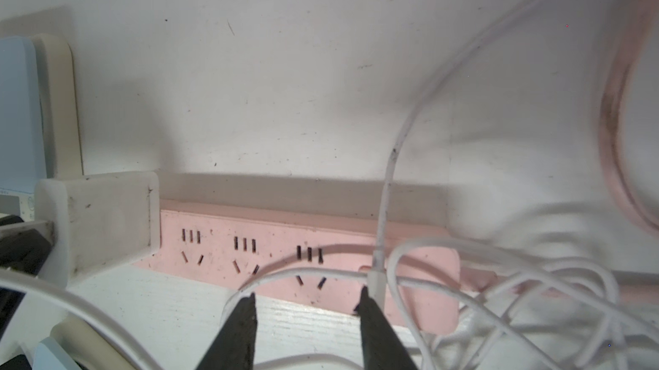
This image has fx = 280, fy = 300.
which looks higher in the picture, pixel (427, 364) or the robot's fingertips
The robot's fingertips
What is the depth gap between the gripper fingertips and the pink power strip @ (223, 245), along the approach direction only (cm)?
About 7.4 centimetres
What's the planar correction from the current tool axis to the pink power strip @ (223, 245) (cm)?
Left: 5.2 centimetres and down: 4.1 centimetres
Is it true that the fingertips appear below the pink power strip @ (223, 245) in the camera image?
Yes
